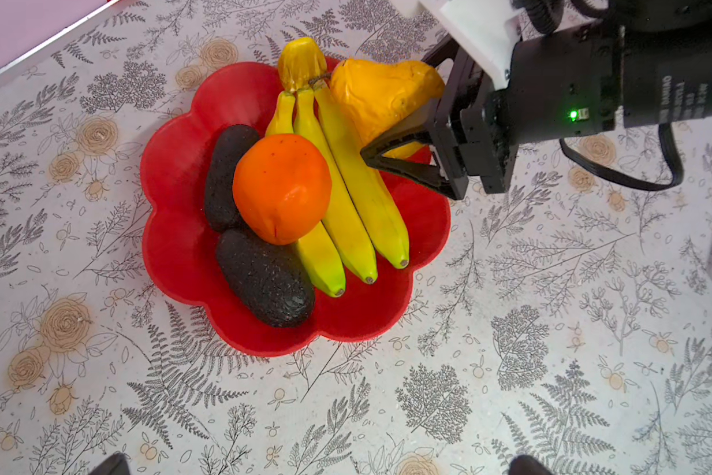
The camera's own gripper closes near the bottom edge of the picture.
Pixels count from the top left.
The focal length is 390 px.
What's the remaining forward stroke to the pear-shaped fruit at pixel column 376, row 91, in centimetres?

21.3 cm

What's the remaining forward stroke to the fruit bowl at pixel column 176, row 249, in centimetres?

22.0 cm

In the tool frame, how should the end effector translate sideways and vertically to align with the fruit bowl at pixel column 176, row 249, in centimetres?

12.0 cm to the left, 5.6 cm down

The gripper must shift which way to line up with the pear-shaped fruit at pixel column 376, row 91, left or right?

right

